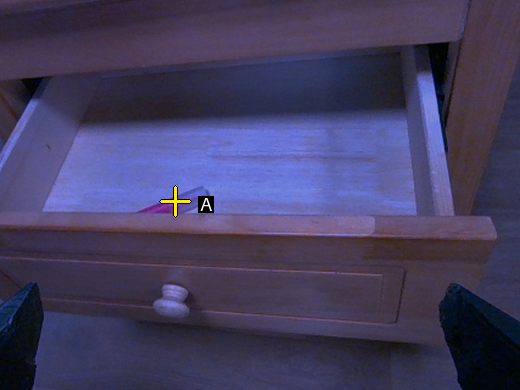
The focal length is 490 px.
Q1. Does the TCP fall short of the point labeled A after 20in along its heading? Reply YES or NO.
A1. NO.

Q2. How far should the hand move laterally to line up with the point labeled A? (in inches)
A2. 0.9in to the left.

